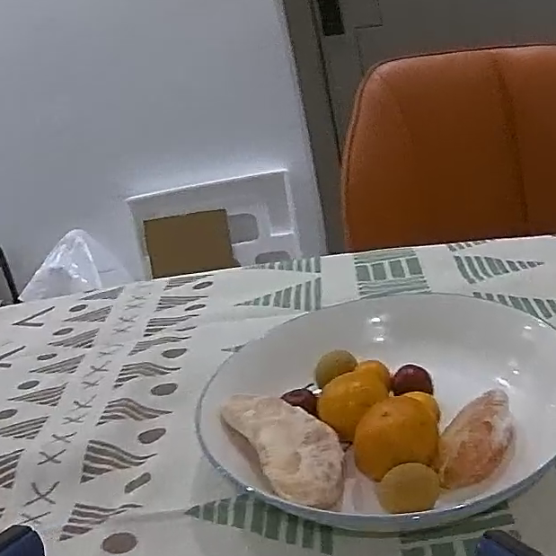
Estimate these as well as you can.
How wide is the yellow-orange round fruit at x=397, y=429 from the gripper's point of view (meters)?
Around 0.04 meters across.
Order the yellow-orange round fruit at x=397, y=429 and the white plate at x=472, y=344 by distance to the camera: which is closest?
Pretty sure it's the yellow-orange round fruit.
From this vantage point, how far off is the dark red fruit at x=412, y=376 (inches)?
14 inches.
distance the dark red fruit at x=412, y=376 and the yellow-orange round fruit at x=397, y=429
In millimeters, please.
My estimate is 66 millimeters.
